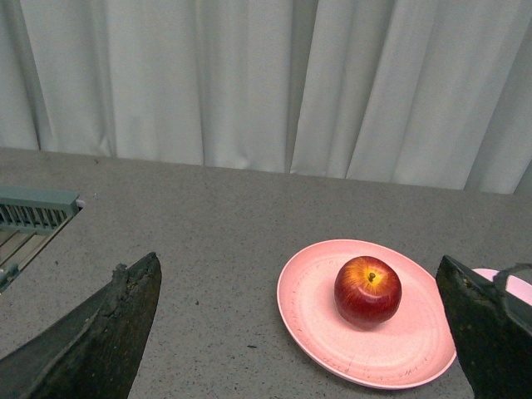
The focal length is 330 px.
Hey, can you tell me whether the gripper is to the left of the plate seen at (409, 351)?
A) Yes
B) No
A
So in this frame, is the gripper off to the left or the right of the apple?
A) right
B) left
B
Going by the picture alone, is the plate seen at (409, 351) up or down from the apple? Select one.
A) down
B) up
A
